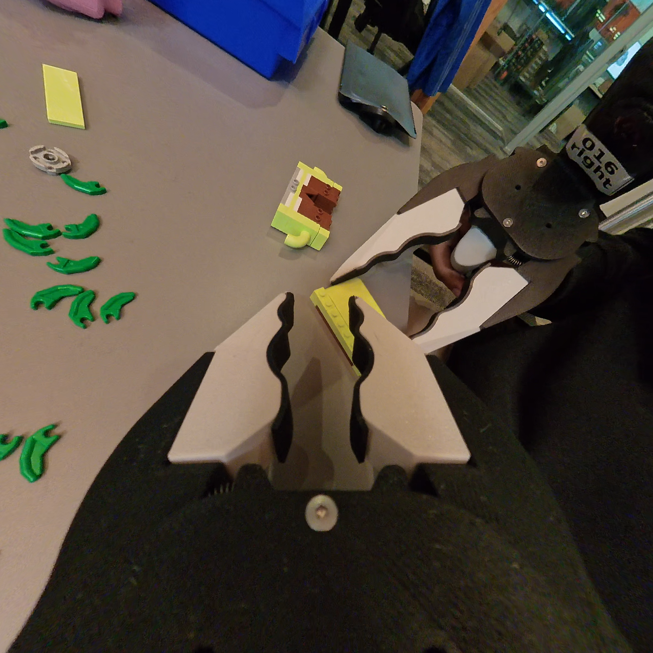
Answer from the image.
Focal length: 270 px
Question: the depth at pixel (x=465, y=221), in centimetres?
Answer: 20.1

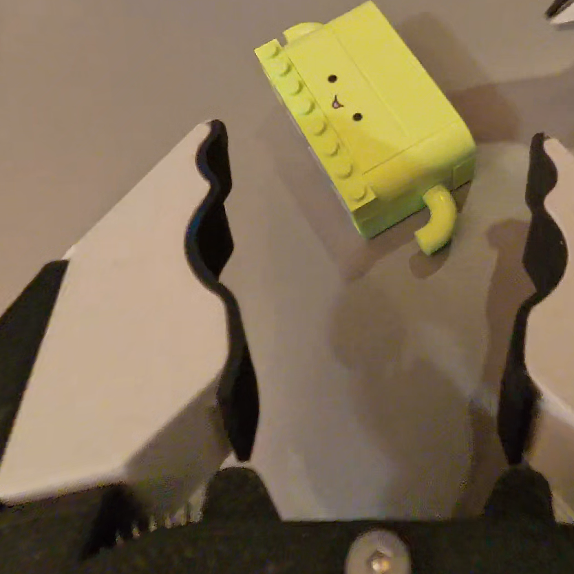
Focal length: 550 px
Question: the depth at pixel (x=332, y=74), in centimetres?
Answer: 15.8

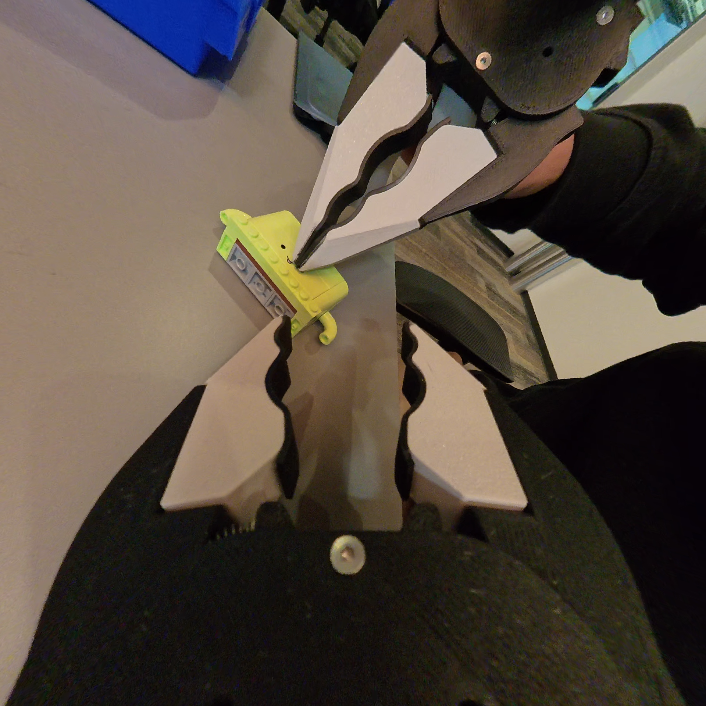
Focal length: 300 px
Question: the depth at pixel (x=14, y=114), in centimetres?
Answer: 13.2

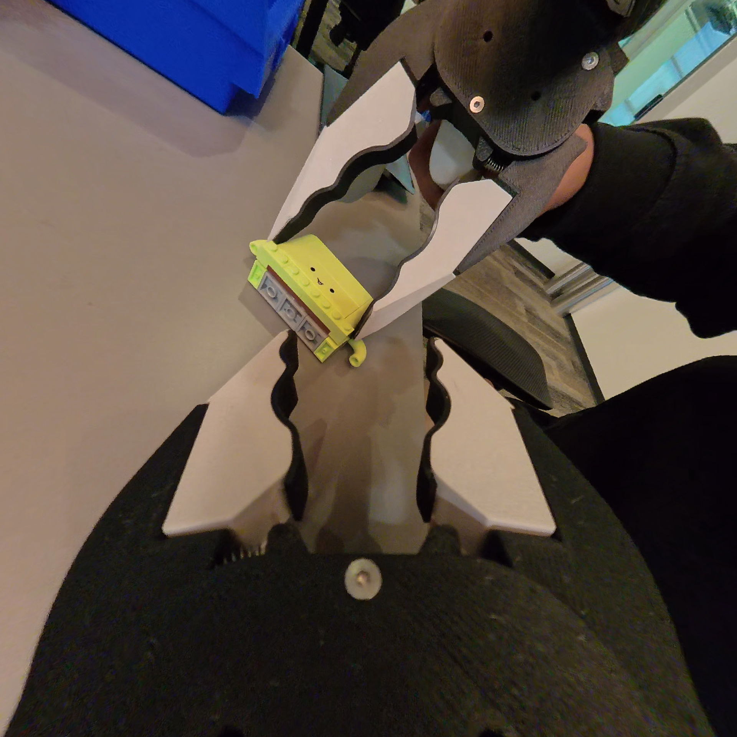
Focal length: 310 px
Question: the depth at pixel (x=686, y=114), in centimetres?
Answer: 195.3

